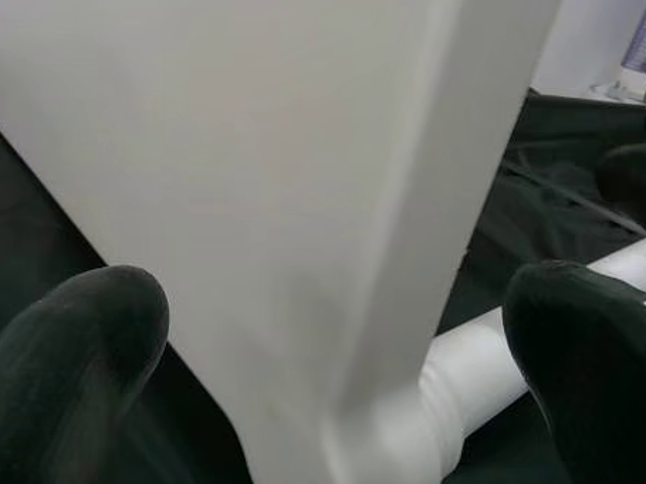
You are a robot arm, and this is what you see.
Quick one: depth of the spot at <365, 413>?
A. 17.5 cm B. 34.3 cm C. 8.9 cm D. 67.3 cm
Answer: A
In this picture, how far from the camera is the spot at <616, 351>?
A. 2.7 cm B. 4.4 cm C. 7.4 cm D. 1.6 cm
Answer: C
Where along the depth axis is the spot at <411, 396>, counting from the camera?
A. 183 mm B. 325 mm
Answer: A
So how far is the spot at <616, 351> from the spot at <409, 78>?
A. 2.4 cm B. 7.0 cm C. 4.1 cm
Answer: B
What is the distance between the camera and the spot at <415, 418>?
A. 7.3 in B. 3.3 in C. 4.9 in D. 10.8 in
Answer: A
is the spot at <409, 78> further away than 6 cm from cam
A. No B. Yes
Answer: B
